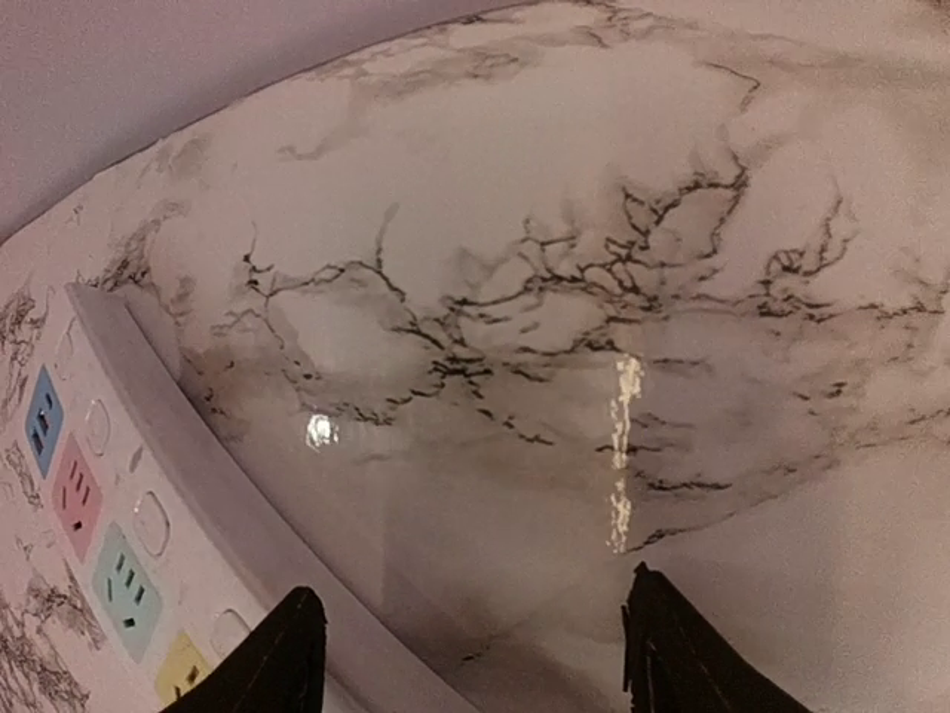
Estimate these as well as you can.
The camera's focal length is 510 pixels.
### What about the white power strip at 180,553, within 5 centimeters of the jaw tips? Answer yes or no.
no

